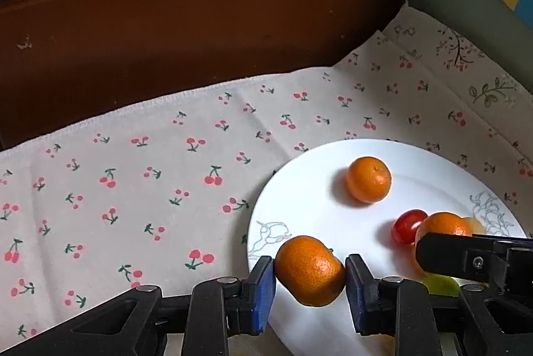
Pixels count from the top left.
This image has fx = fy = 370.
- Picture the camera frozen in place: which way must the cloth at pixel [148, 191] move to reach the horizontal centre of the image?
- right
- So to get the mandarin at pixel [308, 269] to the cloth at pixel [148, 191], are we moving it closer to the camera or farther from the camera?
- farther
- On the screen, to get to the mandarin, which vertical direction does the cloth at pixel [148, 191] need to take?
- down
- how far and which way, in camera directions (left/right, up/down, forward/back), is the cloth at pixel [148, 191] from the white plate at pixel [305, 200]?
- 107 mm to the left, 6 mm up, 11 mm back
- With fingers that open to 20 mm, is the mandarin too wide for the gripper to close around it?
- yes
- To reach the cloth at pixel [148, 191], which way would the mandarin need to slide across the image, right or left?
- left
